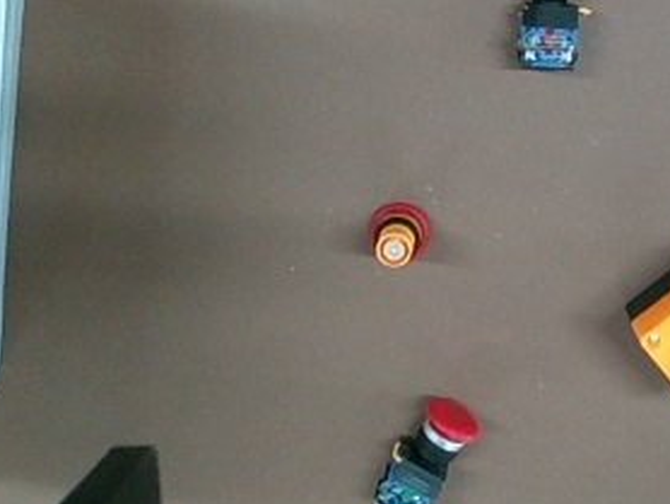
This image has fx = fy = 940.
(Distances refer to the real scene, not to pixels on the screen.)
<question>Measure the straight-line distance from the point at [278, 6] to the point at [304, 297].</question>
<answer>About 7.3 inches, straight-line.</answer>
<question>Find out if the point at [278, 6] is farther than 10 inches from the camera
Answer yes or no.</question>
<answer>yes</answer>
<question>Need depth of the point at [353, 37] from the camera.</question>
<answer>It's 22.6 inches away.</answer>
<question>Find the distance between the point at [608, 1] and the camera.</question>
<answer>About 21.4 inches.</answer>
